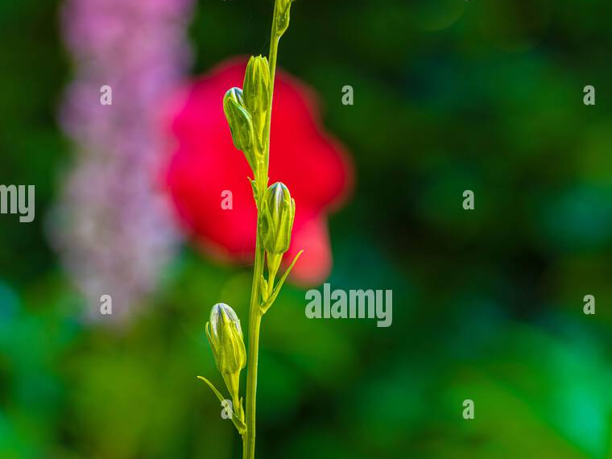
[request] How long do you think the flower bud at pixel 227,346 is?
[reply] Around 1.0 in, longest side.
[request] Do you know how wide the orange-red flower at pixel 230,171 is?
[reply] Close to 2.8 in.
[request] I'd like to know the width of the flower bud at pixel 227,346.
[reply] 0.3 in
[request] How much distance separates the camera from the flower bud at pixel 227,346?
[reply] It's about 15.7 in away.
